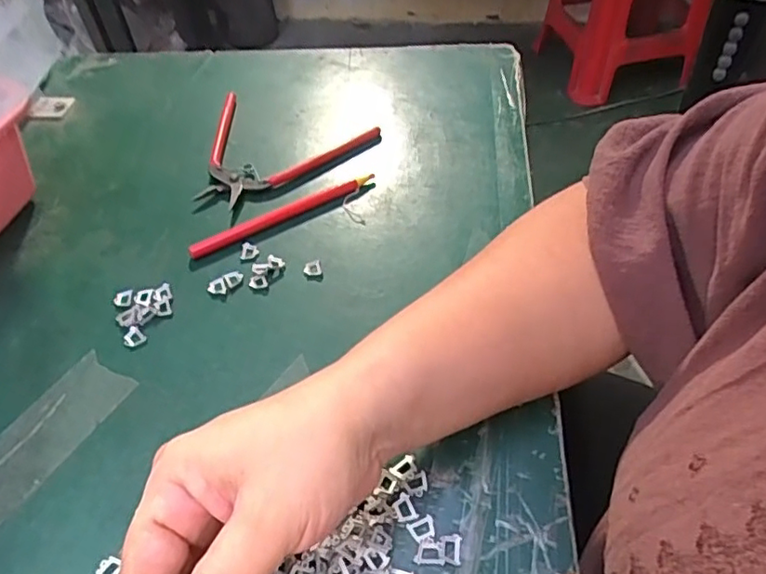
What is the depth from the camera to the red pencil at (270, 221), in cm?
41.4
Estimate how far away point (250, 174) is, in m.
0.451
